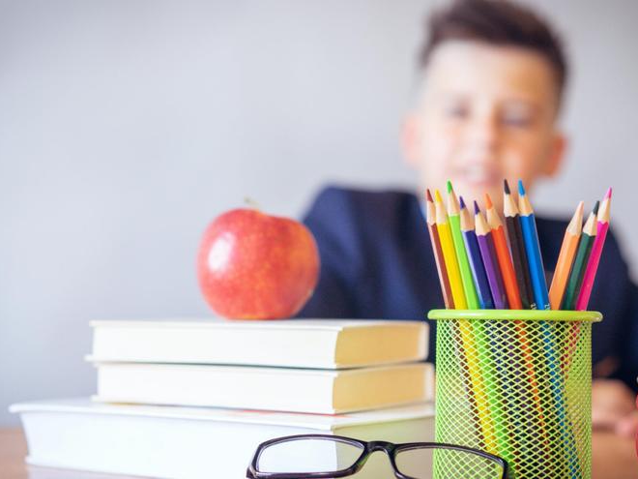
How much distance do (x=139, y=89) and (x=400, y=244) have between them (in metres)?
0.49

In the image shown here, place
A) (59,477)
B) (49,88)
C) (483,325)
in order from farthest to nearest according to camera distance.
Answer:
(49,88)
(59,477)
(483,325)

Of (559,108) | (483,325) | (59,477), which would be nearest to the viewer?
(483,325)

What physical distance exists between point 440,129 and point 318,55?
24 centimetres

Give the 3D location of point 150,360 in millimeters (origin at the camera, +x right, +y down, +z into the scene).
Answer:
(-119, 85, 551)

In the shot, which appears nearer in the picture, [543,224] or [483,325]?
[483,325]

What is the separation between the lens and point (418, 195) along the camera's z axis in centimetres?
134

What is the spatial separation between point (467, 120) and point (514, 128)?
3.3 inches

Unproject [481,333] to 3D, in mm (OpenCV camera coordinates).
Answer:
(86, 49, 406)

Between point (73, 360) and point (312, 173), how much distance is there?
477 millimetres

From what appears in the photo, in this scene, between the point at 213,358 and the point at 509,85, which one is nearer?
the point at 213,358

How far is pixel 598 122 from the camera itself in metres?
1.40

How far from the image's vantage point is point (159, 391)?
1.80ft

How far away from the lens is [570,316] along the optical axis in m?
0.39

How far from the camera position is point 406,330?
59 centimetres

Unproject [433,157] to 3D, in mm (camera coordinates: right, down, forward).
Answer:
(199, -143, 1346)

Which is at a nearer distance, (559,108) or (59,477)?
(59,477)

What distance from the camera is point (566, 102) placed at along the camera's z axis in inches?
55.2

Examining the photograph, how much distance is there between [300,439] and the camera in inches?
17.6

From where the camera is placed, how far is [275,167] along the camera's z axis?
4.21 feet

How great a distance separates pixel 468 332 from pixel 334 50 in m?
0.98

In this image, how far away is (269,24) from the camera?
4.25 feet

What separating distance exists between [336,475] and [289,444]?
0.07 m
